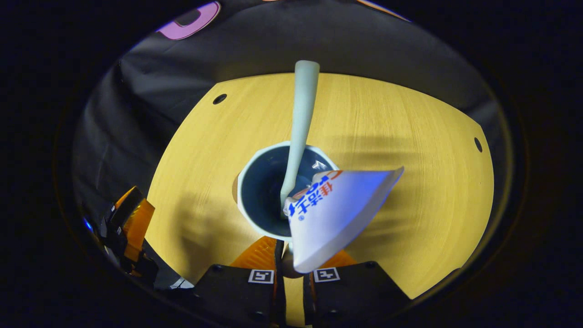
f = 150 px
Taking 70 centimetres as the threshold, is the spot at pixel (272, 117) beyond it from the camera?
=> no
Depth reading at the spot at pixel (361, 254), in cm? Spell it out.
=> seventeen centimetres
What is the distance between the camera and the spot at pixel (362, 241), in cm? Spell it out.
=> eighteen centimetres
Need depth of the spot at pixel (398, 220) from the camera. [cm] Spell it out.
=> seventeen centimetres
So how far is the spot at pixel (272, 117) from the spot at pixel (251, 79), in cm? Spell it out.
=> twenty-six centimetres
